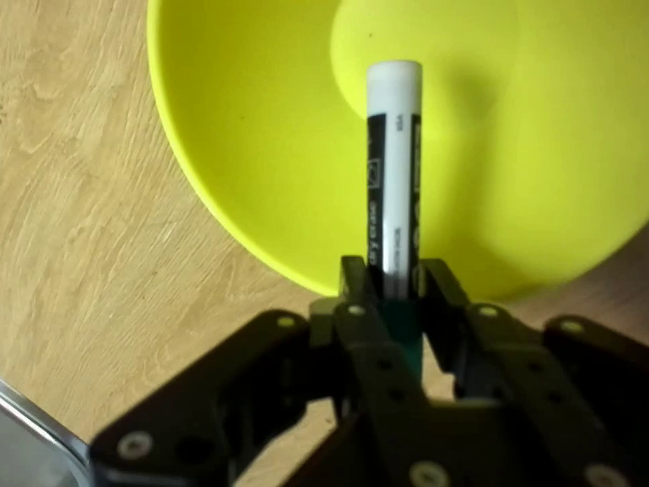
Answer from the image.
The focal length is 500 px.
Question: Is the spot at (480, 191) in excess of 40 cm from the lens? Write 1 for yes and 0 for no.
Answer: 0

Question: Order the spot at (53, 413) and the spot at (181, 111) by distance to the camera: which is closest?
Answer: The spot at (181, 111)

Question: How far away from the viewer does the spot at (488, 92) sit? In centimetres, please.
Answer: 21 cm

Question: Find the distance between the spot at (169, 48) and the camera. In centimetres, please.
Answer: 17 cm

